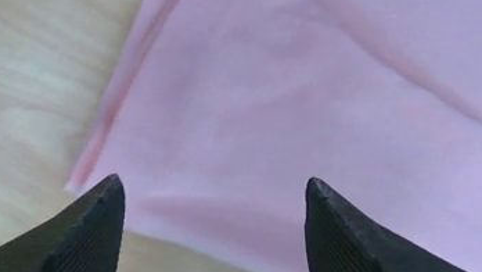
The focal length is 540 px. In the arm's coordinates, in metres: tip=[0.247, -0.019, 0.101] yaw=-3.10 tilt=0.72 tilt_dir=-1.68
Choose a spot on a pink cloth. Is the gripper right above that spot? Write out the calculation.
Pink cloth: pixel (421, 36)
Spot straight below the gripper: (187, 138)
Offset right in the picture ≈ 0.106 m
Offset up in the picture ≈ 0.045 m
Picture right, in the arm's axes = (cos(yaw), sin(yaw)) = (cos(-3.10), sin(-3.10)) = (-0.999, -0.042)
Picture up, in the arm's axes = (-sin(yaw), cos(yaw)) = (0.042, -0.999)
Move = offset right · picture right + offset up · picture up = 0.106 · (-0.999, -0.042) + 0.045 · (0.042, -0.999) = (-0.104, -0.049) m
New position = tip + move = (0.247, -0.019) + (-0.104, -0.049) = (0.143, -0.068) m
Length of the move = √((-0.104)² + (-0.049)²) = 0.115 m
Lined up (within 0.02 m)? 0.115 ≥ 0.02, so no
